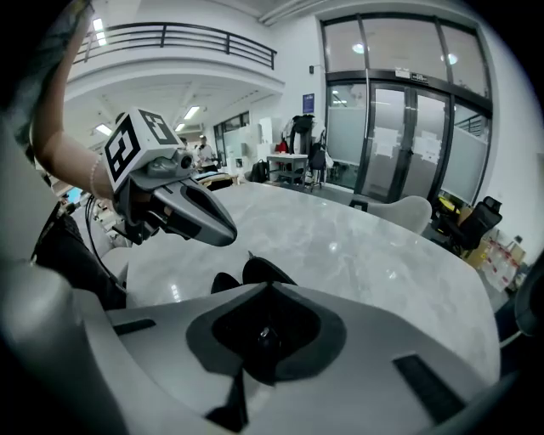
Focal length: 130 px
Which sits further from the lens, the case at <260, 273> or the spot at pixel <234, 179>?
The spot at pixel <234, 179>.
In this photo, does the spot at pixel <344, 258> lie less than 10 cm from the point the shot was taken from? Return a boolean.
False
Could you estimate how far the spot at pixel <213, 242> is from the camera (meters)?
0.136 m.
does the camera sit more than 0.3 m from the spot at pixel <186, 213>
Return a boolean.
False
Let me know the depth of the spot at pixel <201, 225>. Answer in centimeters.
12.3 cm.
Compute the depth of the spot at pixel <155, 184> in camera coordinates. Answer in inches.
3.9 in.
